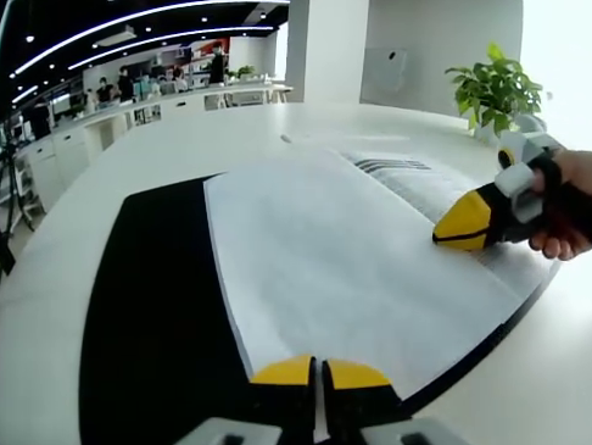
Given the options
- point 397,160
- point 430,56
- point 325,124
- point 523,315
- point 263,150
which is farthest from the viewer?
point 430,56

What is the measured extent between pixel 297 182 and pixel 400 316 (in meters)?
0.193

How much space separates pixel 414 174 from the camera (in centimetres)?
30.6

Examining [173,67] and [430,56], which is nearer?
[430,56]

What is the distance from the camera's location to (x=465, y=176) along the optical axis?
1.156ft

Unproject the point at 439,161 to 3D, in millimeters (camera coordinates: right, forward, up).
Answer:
(255, 404, 115)

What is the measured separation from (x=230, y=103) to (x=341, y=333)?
4506mm

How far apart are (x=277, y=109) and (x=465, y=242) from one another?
797 mm

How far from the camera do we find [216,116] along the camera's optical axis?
0.747m

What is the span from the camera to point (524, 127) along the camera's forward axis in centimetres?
17.2

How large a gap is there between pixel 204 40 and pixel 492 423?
7.493 metres

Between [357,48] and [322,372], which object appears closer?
[322,372]

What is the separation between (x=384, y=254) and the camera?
0.594 ft

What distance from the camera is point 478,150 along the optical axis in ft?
1.789

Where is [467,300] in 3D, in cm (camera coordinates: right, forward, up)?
(11.3, 13.7, -5.0)

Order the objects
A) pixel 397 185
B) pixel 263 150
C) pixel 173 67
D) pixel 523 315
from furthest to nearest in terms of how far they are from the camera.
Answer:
pixel 173 67, pixel 263 150, pixel 397 185, pixel 523 315

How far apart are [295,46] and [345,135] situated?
106.24 inches

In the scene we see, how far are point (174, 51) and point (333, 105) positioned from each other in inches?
180.10

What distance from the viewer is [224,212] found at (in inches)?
9.52

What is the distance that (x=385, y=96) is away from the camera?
120.00 inches

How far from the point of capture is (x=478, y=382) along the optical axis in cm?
9.5

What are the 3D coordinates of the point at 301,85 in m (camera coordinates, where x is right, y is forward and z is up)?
(0.033, 2.588, 1.528)
